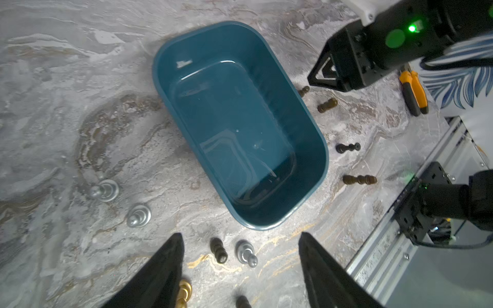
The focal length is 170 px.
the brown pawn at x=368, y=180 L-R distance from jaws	20.5 centimeters right
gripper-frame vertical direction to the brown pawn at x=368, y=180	down
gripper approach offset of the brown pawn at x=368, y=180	16.3 centimeters
